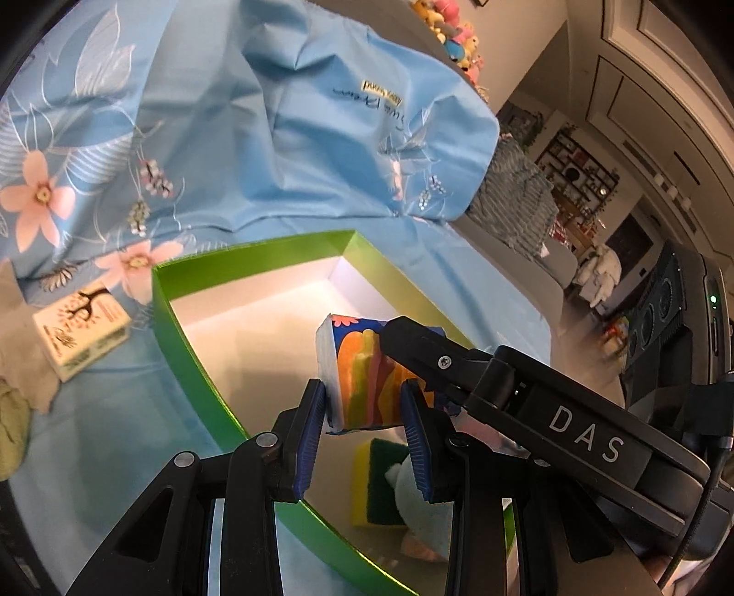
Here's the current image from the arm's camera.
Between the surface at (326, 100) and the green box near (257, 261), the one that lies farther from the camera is the surface at (326, 100).
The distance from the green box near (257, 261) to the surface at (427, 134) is 0.430m.
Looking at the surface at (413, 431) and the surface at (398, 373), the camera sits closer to the surface at (413, 431).
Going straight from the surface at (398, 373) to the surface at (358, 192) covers 0.393m.
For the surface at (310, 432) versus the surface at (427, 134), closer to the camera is the surface at (310, 432).
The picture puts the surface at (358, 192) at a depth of 0.435m.
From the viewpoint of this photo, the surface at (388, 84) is 0.314m away.
